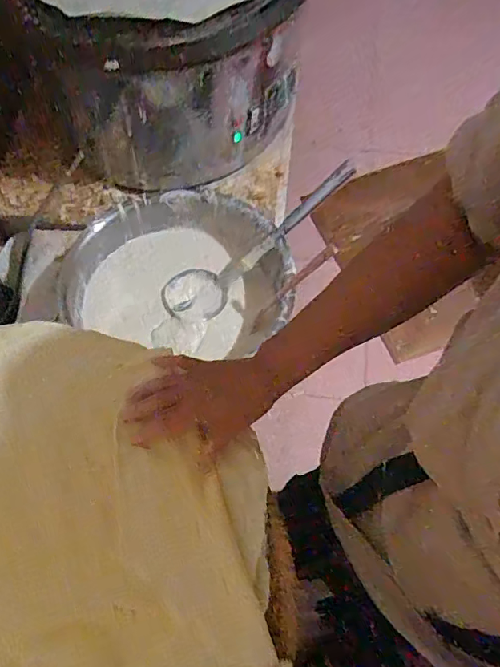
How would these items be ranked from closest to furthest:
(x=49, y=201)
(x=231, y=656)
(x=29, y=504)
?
(x=231, y=656), (x=29, y=504), (x=49, y=201)

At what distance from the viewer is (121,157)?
0.97 meters

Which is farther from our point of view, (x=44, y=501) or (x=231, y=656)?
(x=44, y=501)

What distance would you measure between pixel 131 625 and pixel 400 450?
31.2cm

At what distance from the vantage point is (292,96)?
3.520 feet

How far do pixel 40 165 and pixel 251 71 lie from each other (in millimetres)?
436

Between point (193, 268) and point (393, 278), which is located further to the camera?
point (193, 268)

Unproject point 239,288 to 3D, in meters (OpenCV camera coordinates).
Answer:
(-0.024, -0.071, 0.852)

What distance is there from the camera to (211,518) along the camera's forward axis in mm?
490

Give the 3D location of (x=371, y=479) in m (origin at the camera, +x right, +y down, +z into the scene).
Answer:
(0.119, 0.149, 0.484)

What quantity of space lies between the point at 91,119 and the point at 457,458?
0.86 meters

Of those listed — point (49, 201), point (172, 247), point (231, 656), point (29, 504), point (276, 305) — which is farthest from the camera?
point (49, 201)

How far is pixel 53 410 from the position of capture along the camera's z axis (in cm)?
51.7

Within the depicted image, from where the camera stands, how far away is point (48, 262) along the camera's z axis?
37.03 inches

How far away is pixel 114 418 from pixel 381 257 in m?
0.32

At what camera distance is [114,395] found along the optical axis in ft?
1.74

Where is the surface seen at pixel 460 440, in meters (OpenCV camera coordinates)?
(0.138, 0.075, 0.341)

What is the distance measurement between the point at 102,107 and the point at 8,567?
2.593 ft

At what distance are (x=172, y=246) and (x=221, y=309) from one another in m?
0.15

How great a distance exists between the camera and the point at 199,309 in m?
0.85

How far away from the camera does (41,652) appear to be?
378 mm

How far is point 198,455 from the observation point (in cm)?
51.5

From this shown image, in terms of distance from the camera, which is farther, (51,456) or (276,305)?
(276,305)
